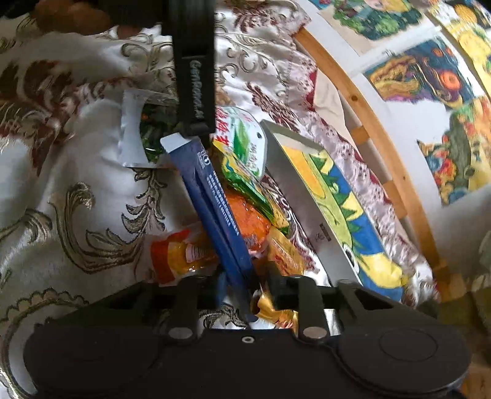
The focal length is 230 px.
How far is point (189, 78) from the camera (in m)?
0.09
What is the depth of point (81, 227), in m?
0.11
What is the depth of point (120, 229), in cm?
13.3
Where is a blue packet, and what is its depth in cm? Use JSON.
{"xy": [188, 154], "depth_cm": 11.6}
